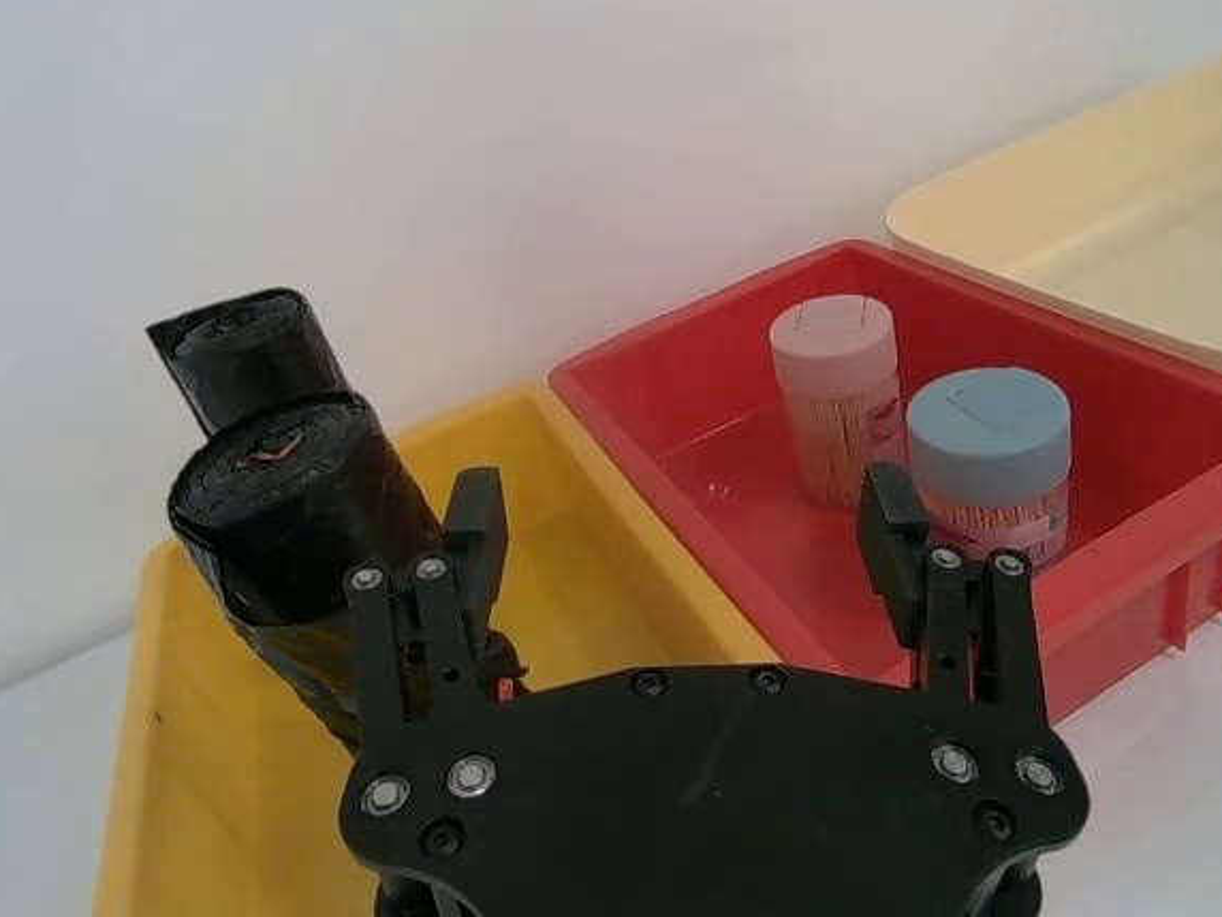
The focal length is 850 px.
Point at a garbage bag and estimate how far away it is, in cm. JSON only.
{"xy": [291, 533], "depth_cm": 17.2}
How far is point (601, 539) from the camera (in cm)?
36.9
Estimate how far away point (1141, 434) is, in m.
0.304
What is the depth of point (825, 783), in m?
0.099
